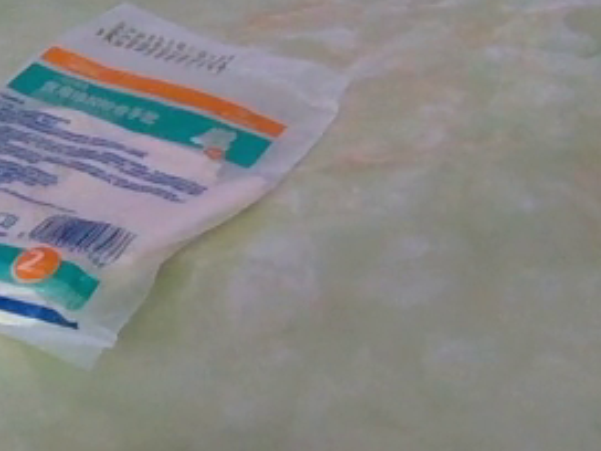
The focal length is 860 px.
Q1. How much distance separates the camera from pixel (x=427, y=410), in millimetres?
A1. 181 millimetres

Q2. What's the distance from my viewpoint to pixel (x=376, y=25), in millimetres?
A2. 290 millimetres

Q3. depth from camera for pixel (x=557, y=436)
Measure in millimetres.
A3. 175 millimetres

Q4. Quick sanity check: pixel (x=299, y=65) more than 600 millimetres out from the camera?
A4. no

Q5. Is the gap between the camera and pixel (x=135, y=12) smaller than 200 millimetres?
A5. no

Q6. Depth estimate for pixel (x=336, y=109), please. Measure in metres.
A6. 0.256 metres

